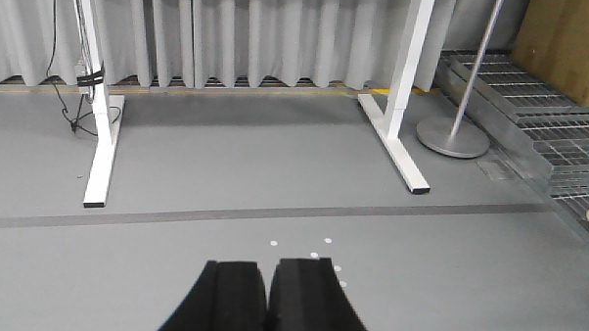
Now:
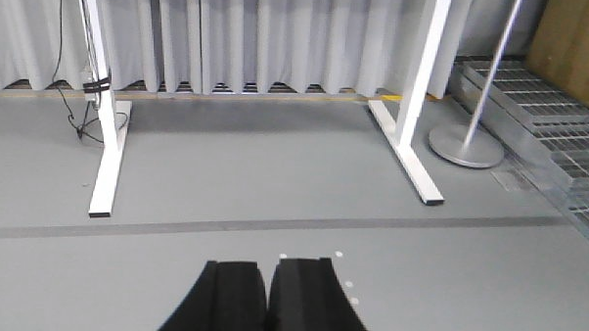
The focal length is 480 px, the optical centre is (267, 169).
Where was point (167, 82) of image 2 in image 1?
[160, 77]
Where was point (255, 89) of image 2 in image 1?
[247, 83]
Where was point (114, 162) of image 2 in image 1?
[109, 154]
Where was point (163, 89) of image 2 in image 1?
[156, 84]
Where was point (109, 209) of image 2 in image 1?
[103, 199]
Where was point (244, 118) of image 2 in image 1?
[235, 112]
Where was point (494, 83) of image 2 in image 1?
[480, 76]
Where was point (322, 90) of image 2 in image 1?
[312, 84]
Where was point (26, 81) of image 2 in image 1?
[20, 77]
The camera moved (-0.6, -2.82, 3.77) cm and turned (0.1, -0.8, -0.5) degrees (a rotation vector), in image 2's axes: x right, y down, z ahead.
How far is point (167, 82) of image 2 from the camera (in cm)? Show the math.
In image 1: (160, 77)
Lens distortion: small
Corrected for the turn = (160, 77) rotated by (-0.1, 0.8, 0.5) degrees = (168, 77)
Shift in y = 77 - 82 = -5 px, too small to triangulate
Depth: about 200.1 cm
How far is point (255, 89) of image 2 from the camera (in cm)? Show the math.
In image 1: (247, 83)
Lens distortion: small
Corrected for the turn = (247, 83) rotated by (-0.1, 0.8, 0.5) degrees = (254, 84)
Shift in y = 84 - 89 = -5 px, too small to triangulate
Depth: about 210.7 cm
